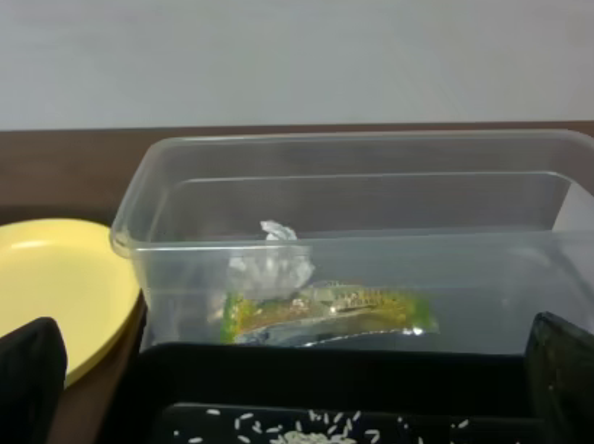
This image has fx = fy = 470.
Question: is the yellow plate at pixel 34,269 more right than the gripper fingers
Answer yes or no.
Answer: no

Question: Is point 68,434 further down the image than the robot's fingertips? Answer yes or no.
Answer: Yes.

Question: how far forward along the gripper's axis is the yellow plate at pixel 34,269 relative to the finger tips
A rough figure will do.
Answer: 0.24 m along the approach axis.

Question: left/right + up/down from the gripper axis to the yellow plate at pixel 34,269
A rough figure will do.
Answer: You'd move 0.20 m left and 0.14 m down.

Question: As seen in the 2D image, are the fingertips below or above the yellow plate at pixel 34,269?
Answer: The fingertips appear below the yellow plate at pixel 34,269 in the 2D image.

